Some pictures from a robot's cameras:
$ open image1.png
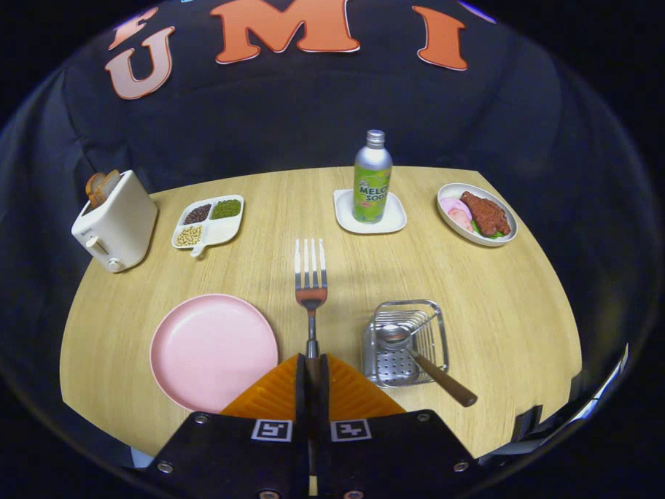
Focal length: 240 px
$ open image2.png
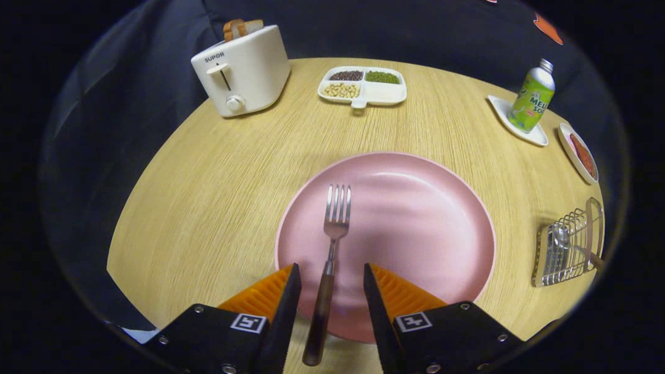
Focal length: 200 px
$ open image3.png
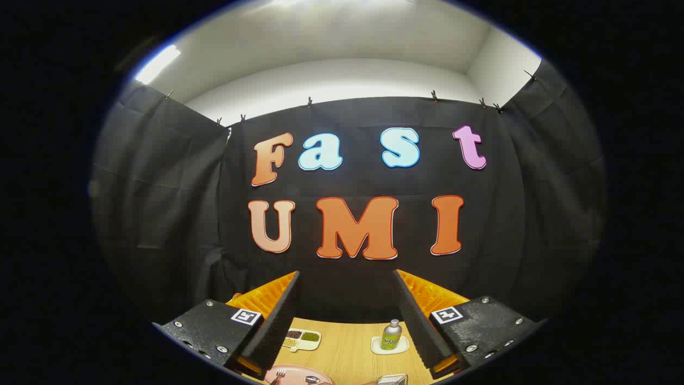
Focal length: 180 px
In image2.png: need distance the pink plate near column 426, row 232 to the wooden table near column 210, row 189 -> Roughly 10.7 inches
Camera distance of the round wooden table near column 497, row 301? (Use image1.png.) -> Roughly 13.0 inches
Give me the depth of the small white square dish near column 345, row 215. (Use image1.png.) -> Roughly 18.6 inches
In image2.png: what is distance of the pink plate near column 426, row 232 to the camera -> Roughly 7.1 inches
